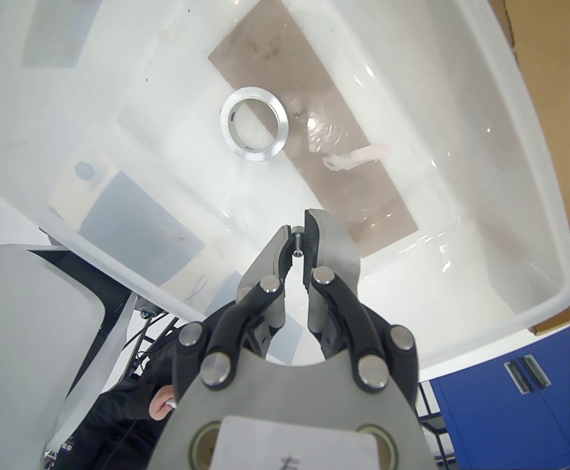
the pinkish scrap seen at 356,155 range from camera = 6.8 in
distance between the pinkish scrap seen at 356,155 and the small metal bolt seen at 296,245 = 3.8 in
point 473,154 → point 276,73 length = 6.1 in
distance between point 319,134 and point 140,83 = 5.6 in
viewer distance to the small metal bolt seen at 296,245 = 4.9 in
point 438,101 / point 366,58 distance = 2.4 in
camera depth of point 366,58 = 5.5 in
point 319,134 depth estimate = 6.5 in
